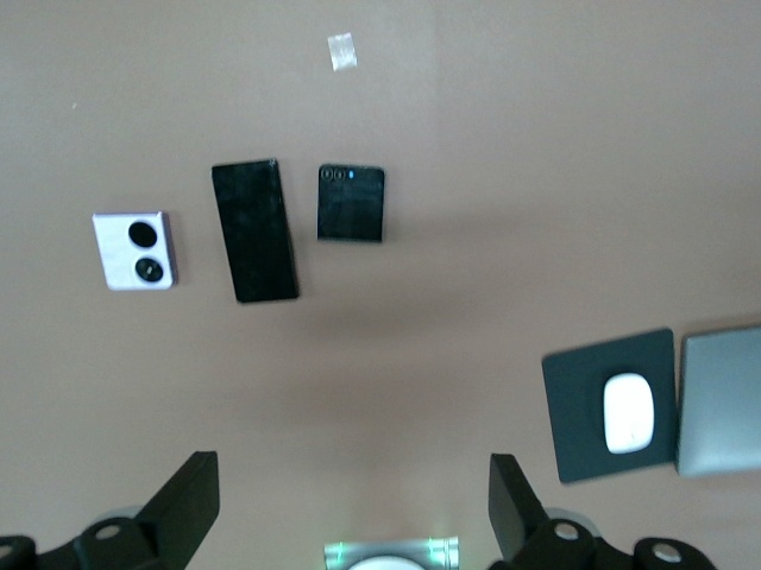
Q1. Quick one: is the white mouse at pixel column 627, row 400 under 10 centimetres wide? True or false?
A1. True

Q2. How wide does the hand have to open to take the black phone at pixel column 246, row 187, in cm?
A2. 7.1

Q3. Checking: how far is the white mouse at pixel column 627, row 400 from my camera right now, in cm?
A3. 56.9

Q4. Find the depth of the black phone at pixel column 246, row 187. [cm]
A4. 49.0

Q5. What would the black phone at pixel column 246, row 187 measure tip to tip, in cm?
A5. 15.3

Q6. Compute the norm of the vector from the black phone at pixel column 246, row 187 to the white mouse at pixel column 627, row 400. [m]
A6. 0.518

